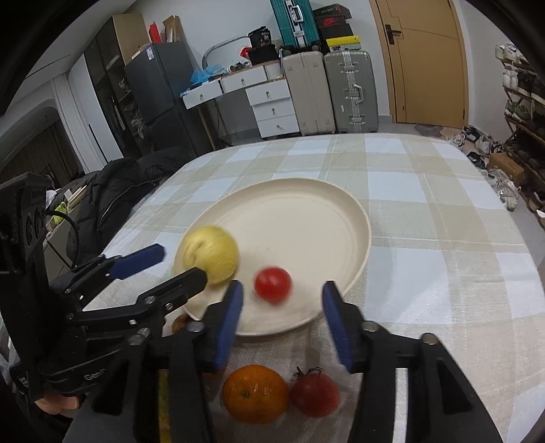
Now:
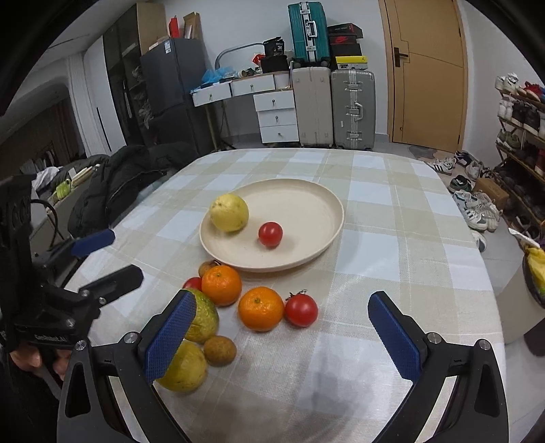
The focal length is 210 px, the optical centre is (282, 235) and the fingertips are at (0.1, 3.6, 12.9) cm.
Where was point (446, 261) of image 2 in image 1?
[502, 279]
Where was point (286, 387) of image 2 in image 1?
out of view
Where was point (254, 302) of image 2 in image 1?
[242, 395]
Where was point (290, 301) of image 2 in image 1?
[297, 384]
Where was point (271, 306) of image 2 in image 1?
[269, 397]
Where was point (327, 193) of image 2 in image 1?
[341, 194]
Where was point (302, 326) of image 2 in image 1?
[318, 413]
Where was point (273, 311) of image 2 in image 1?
[271, 404]
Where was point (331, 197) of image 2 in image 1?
[347, 199]
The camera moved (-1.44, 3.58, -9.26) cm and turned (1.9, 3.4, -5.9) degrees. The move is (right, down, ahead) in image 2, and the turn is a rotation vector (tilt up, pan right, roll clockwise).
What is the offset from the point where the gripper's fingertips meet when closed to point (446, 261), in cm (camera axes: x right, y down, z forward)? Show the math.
In image 1: (502, 279)
Lens distortion: too large to triangulate
Estimated depth ≈ 22.2 cm
Right of the camera ≈ 22.6 cm
Down from the camera ≈ 3.5 cm
From the fingertips = (right, down, depth) - fingertips = (22.6, 3.5, 22.2) - (0.1, 3.6, 12.9) = (22.5, -0.1, 9.3) cm
Is that point where the fingertips would close? no
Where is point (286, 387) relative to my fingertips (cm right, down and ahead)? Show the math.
In image 1: out of view, so can't triangulate
Estimated depth ≈ 15.0 cm
Right of the camera ≈ 0.4 cm
Down from the camera ≈ 13.5 cm
From the fingertips = (right, down, depth) - fingertips = (0.4, 13.5, 15.0) - (0.1, 3.6, 12.9) = (0.3, 9.9, 2.1) cm
Is that point where the fingertips would close? no
